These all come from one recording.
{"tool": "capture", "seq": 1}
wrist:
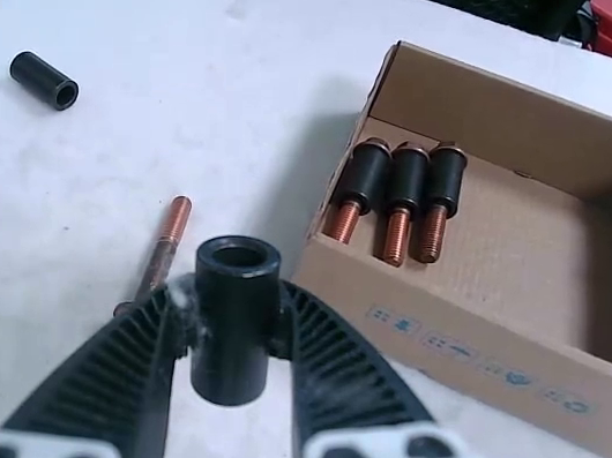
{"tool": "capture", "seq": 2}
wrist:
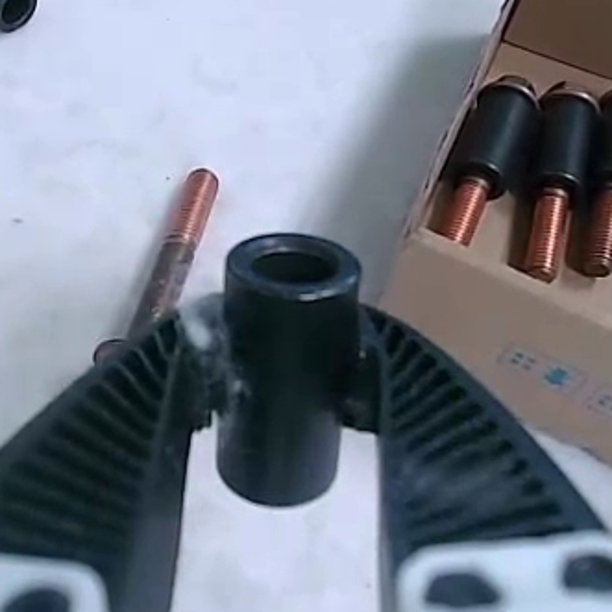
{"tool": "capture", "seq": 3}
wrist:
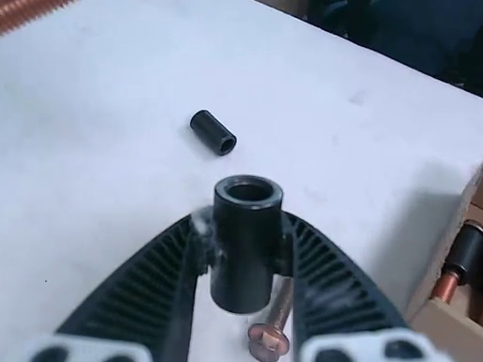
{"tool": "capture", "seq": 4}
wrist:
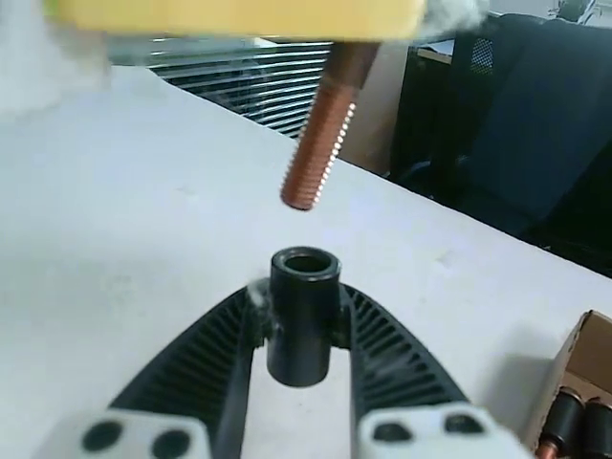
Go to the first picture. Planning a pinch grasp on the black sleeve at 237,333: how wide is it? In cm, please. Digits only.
1.9

